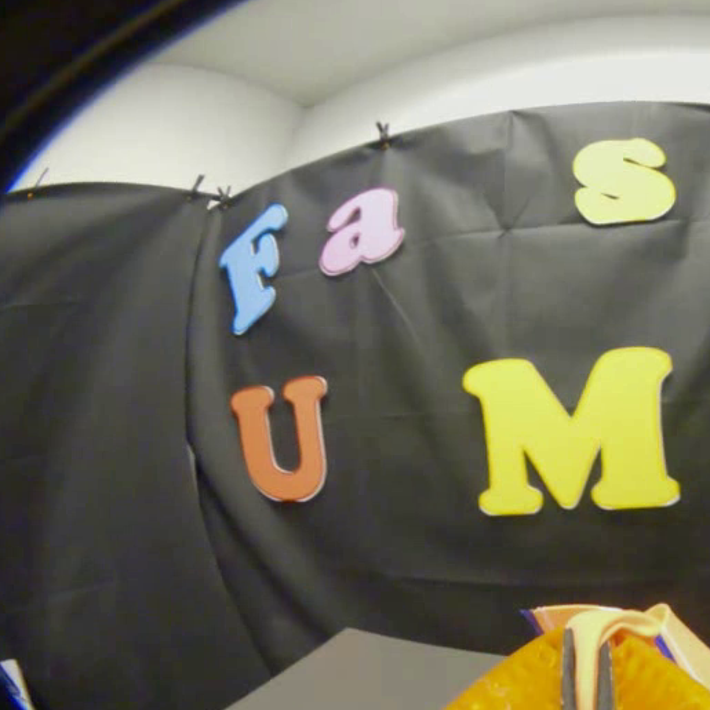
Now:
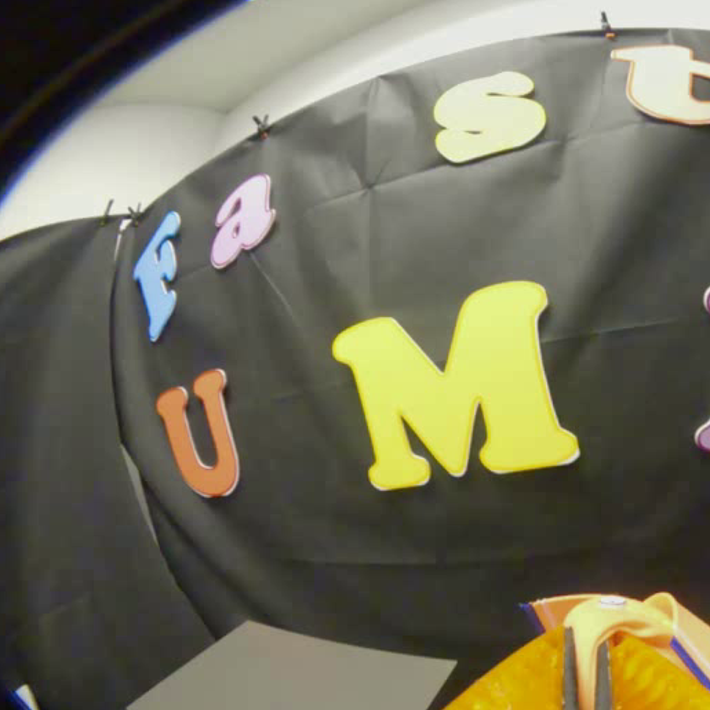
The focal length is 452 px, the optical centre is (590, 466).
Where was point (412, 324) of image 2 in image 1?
[546, 370]
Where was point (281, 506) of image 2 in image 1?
[364, 518]
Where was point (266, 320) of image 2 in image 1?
[383, 338]
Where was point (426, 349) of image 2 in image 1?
[558, 395]
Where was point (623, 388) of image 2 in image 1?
out of view
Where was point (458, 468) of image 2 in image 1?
[570, 501]
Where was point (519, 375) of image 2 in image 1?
[639, 429]
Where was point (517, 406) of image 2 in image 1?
[634, 454]
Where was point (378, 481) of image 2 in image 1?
[487, 506]
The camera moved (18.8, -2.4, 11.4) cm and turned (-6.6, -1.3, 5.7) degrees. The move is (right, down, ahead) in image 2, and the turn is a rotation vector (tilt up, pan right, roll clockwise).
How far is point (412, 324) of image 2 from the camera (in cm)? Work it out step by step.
In image 1: (546, 370)
Lens distortion: too large to triangulate
Estimated depth ~ 63.4 cm
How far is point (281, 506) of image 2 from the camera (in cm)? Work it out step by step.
In image 1: (364, 518)
Lens distortion: too large to triangulate
Estimated depth ~ 76.4 cm
